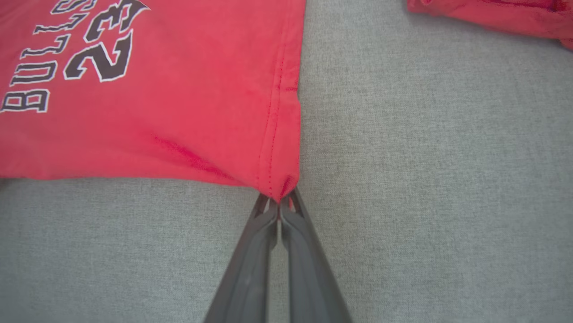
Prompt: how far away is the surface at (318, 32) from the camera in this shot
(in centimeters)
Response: 17.5

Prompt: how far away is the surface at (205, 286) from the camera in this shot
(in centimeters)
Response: 14.7

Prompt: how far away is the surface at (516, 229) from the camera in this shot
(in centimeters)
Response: 13.1

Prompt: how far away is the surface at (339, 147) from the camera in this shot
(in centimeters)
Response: 15.2

